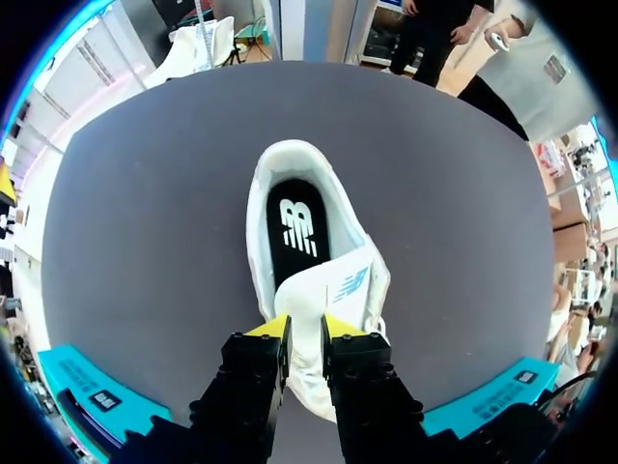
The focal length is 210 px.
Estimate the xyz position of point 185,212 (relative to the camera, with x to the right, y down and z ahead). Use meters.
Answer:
(-0.162, -0.033, 0.237)

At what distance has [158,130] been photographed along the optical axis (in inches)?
10.30

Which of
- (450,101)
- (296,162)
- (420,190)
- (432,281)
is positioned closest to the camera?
(296,162)

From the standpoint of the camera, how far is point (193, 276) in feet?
0.73

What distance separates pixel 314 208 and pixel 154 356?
307 mm

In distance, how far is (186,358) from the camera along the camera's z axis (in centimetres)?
20.3

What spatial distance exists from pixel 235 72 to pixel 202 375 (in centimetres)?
51.9

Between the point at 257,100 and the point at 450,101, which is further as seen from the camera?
the point at 450,101

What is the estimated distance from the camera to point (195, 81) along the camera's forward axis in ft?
0.93

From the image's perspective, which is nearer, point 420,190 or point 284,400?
point 284,400

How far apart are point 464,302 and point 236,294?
324 millimetres

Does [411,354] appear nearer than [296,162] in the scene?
No

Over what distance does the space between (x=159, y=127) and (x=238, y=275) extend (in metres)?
0.32

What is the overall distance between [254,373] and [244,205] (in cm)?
20.8

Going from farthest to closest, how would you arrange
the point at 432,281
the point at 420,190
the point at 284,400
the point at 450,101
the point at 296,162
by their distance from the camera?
the point at 450,101, the point at 420,190, the point at 432,281, the point at 284,400, the point at 296,162

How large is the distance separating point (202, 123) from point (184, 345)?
33.3 centimetres

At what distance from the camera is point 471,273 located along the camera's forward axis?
23.8 centimetres

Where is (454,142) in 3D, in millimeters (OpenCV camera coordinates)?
(276, -177, 279)

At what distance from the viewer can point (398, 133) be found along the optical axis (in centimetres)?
27.2

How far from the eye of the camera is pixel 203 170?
249 millimetres

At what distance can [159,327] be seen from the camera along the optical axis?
0.682 ft

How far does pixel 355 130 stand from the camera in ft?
0.88

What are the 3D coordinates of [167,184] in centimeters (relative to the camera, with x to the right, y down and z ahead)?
(-20.6, -7.8, 24.4)
